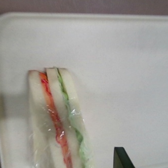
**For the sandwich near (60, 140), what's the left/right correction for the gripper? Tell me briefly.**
0.1 cm right to line up with the sandwich near (60, 140).

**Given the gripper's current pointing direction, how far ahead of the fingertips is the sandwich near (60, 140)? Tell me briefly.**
3.5 cm ahead.

